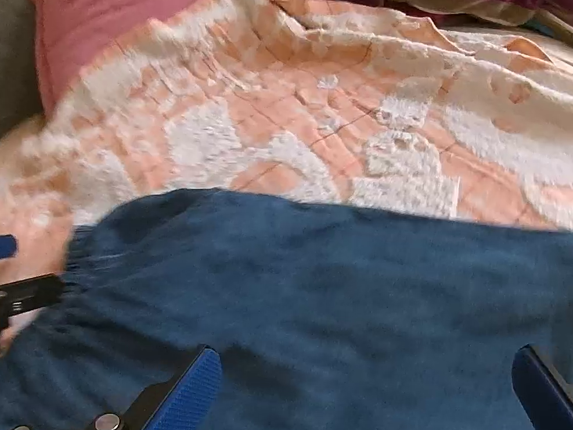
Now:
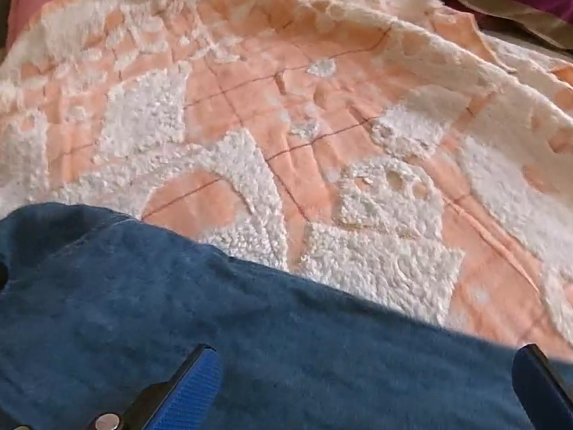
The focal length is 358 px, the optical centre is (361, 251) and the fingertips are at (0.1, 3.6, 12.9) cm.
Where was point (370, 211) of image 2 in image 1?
[388, 164]
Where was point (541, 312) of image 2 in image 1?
[525, 205]
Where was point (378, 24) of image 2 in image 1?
[360, 42]
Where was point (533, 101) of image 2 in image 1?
[489, 71]
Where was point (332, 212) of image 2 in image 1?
[363, 170]
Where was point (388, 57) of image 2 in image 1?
[375, 65]
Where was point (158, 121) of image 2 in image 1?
[216, 138]
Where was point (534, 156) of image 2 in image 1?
[500, 109]
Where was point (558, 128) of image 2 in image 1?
[513, 85]
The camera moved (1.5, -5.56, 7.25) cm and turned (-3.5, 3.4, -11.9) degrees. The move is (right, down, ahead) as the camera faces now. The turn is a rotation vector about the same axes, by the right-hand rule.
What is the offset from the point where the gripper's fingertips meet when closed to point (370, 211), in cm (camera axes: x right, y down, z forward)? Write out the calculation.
Match in image 1: (388, 164)
Lens distortion: small
Corrected for the turn = (388, 164) rotated by (3.5, -3.4, 11.9) degrees = (387, 146)
Disparity in y = 146 - 211 = -65 px
Pixels from centre = 146 - 251 = -105 px
Depth = (focal length · move down - pixels from centre · move ahead) / disparity = (358 · (-5.56) - (-105) · 7.25) / (-65) = (-1990.48 - (-761.25)) / (-65) = -1229.23 / (-65) = 18.9 cm
Right of the camera = (x - centre x) · depth / focal length = (370 - 361) · 18.9 / 358 = 0.5 cm
Down from the camera = (y - centre y) · depth / focal length = (211 - 251) · 18.9 / 358 = -2.1 cm
Offset = (right, down, depth) - fingertips = (0.5, -2.1, 18.9) - (0.1, 3.6, 12.9) = (0.4, -5.7, 6.0) cm
Between the fingers? no
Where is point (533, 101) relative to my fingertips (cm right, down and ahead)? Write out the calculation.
Match in image 1: (489, 71)
Lens distortion: too large to triangulate
Depth by eye ≈ 23.0 cm
Right of the camera ≈ 13.0 cm
Down from the camera ≈ -11.3 cm
Offset = (right, down, depth) - fingertips = (13.0, -11.3, 23.0) - (0.1, 3.6, 12.9) = (12.9, -14.9, 10.1) cm
Between the fingers? no
